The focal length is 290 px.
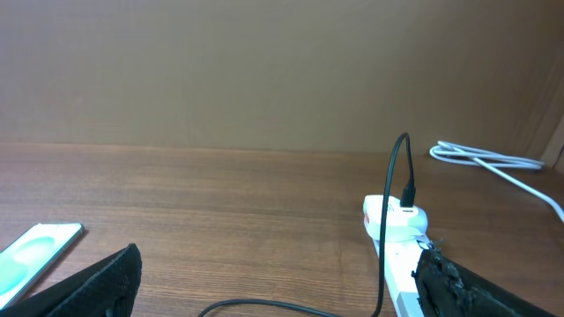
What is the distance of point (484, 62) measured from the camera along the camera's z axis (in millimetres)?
548

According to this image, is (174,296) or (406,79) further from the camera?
(406,79)

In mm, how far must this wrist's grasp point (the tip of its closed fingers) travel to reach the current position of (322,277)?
254

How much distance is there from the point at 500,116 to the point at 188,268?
0.662 metres

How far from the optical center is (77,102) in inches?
24.14

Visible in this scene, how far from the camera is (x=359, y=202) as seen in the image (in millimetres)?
460

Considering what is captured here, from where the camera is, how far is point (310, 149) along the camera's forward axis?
0.642 metres

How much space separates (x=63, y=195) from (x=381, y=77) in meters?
0.606

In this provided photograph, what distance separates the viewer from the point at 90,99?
0.609 m

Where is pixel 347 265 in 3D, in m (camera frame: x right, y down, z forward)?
(0.082, 0.129, 0.340)

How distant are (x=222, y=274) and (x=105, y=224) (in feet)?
0.646

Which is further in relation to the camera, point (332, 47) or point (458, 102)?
point (458, 102)

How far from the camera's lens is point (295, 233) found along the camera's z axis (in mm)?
389

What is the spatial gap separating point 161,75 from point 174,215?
12.28 inches

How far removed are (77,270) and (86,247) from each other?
0.038 meters

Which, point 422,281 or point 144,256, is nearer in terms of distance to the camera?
point 422,281

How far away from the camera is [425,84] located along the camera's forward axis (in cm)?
57.1

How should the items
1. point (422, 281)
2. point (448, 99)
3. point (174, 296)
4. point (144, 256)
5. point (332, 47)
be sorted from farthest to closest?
point (448, 99), point (332, 47), point (144, 256), point (174, 296), point (422, 281)

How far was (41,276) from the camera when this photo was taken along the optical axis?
0.314 meters

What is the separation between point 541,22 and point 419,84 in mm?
224

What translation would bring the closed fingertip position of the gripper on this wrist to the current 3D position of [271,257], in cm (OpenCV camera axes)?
(-0.9, 8.7, 25.4)

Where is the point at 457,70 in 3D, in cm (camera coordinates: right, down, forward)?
(35.1, -17.1, 55.7)

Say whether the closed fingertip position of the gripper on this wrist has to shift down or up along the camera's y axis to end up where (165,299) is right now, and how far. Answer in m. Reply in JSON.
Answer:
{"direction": "down", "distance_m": 0.111}

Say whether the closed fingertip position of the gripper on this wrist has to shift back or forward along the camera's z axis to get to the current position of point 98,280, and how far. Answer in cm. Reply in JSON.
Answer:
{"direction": "back", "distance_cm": 2.2}

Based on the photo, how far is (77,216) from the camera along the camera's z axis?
1.359 ft

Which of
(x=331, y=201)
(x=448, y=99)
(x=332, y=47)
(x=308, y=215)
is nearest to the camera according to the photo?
(x=308, y=215)

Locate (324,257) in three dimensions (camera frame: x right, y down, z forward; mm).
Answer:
(56, 123, 351)
